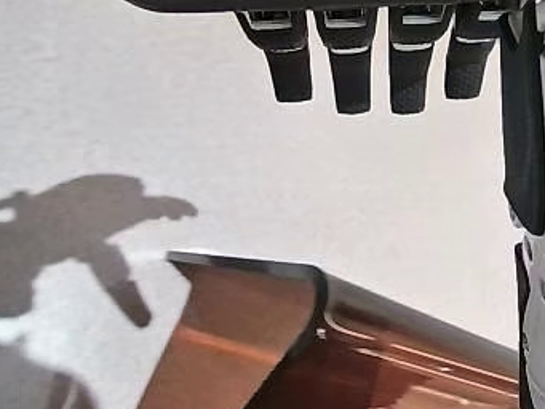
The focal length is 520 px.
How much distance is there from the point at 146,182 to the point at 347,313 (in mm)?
360

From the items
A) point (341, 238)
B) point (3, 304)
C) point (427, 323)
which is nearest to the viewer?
point (427, 323)

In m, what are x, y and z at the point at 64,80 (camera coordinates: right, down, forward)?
(-0.210, -0.131, 0.578)

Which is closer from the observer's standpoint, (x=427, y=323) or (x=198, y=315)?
(x=427, y=323)

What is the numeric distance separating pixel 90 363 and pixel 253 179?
0.845 feet

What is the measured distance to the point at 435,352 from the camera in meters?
0.334

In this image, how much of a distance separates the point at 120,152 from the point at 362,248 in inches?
13.52

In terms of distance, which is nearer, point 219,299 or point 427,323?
point 427,323

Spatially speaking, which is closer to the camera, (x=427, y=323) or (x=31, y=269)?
(x=427, y=323)

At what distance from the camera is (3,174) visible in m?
0.540

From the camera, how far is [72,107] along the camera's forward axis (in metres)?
0.577

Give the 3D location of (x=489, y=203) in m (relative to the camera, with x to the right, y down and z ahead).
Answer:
(0.391, 0.002, 0.889)

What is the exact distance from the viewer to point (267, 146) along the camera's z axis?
68.9 centimetres

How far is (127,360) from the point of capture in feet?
1.860

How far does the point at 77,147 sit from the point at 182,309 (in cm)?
20.0

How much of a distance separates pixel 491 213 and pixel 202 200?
0.537 meters

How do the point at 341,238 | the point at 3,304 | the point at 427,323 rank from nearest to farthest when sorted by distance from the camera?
the point at 427,323 < the point at 3,304 < the point at 341,238

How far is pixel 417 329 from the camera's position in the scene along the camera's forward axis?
0.328 metres

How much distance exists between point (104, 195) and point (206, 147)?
0.127 meters

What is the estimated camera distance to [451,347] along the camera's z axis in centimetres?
33.8

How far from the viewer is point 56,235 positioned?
55.3 cm

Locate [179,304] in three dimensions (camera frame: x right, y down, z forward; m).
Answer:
(-0.094, 0.104, 0.601)

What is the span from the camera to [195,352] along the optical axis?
595mm
